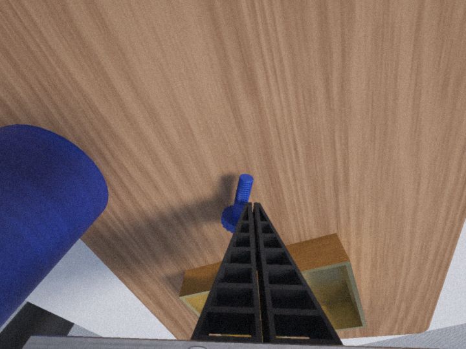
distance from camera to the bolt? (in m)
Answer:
roughly 0.115 m
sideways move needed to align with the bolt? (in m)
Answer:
left by 0.007 m
